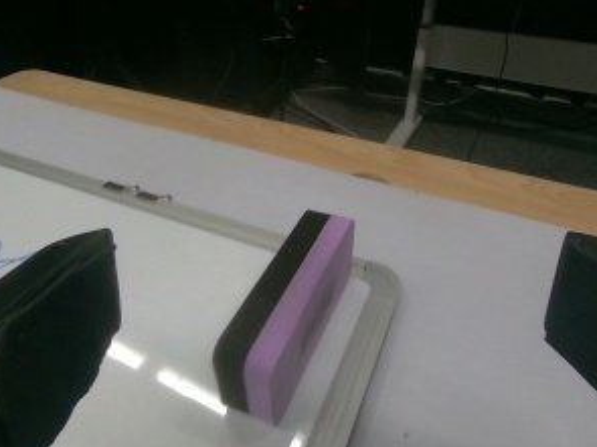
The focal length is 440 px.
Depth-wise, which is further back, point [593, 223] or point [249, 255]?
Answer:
Point [593, 223]
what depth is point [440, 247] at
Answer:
~12.5 in
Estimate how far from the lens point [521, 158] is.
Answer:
~64.5 in
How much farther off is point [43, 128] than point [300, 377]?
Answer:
~8.9 in
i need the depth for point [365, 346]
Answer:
~9.4 in
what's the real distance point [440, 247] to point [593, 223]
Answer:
~6.0 in
